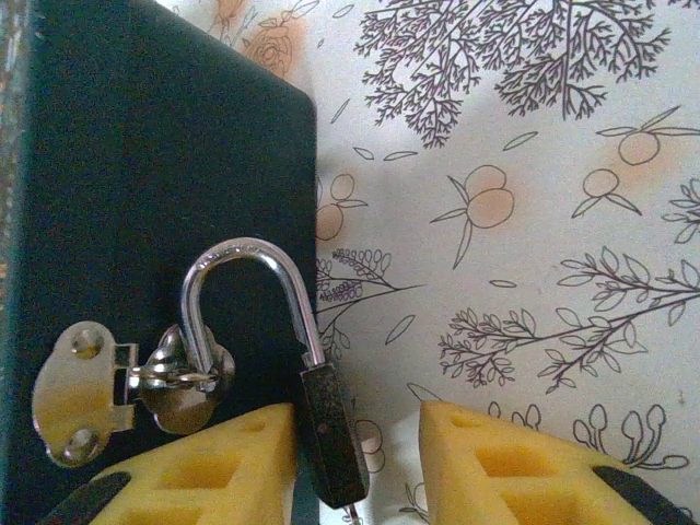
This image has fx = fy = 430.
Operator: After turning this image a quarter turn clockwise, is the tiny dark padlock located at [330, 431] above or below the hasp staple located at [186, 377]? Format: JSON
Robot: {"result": "below"}
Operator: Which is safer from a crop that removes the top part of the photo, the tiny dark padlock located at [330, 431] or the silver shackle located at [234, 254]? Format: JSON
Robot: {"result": "the tiny dark padlock"}
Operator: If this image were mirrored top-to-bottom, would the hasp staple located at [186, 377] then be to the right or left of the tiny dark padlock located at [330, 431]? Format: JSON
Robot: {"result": "left"}
